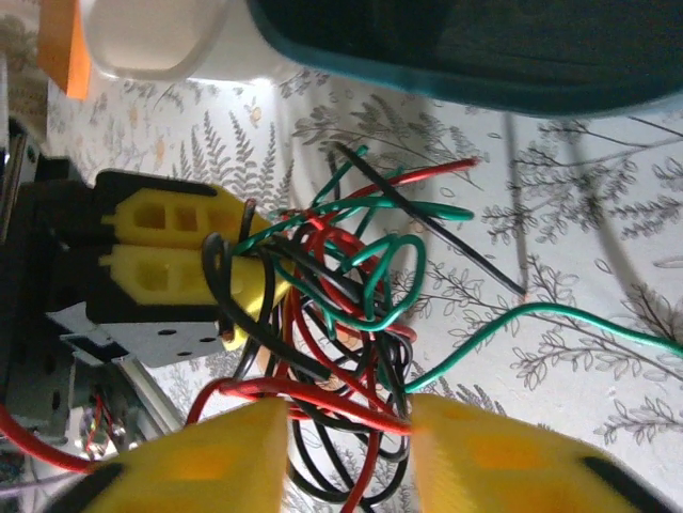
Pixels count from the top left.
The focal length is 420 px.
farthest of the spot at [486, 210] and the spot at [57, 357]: the spot at [486, 210]
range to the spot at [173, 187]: 14.5 cm
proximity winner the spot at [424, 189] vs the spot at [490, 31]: the spot at [490, 31]
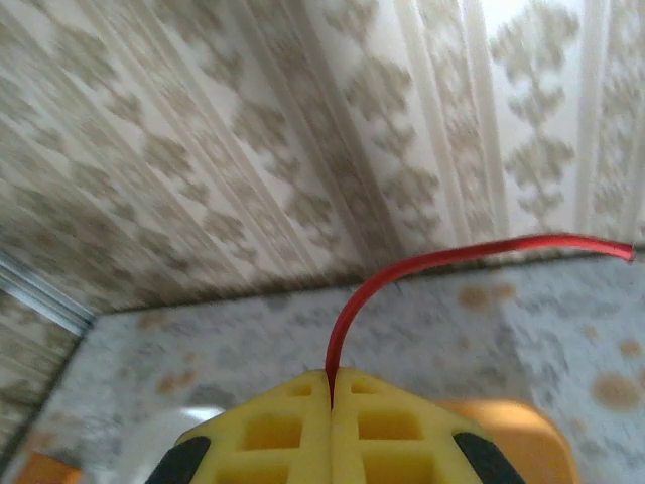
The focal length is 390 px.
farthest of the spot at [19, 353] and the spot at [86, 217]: the spot at [19, 353]
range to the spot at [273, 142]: 46.0 cm
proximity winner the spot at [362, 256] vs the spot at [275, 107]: the spot at [275, 107]
